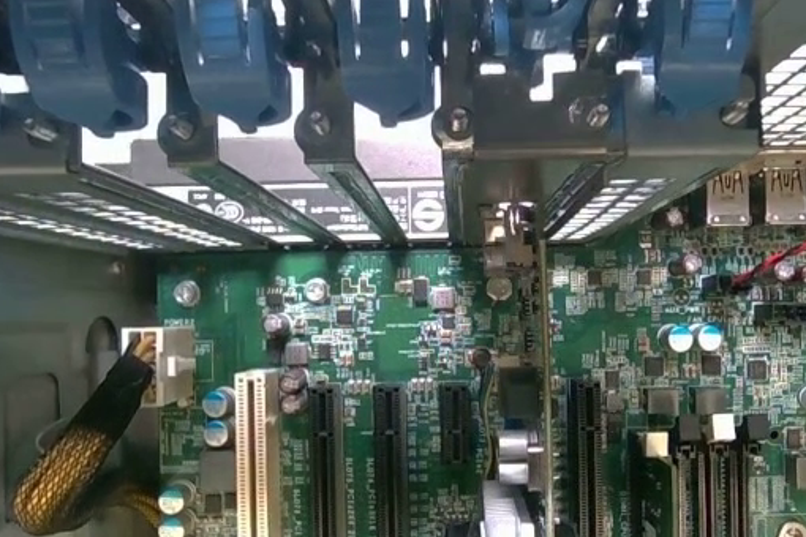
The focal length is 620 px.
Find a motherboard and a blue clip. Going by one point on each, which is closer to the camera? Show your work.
Motherboard: at (762, 441), depth ≈ 20.1 cm
Blue clip: at (73, 43), depth ≈ 7.7 cm
Depths: 7.7 < 20.1
Closer: blue clip
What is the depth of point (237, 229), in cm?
16.4
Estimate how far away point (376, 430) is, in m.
0.196
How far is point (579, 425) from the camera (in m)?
0.194
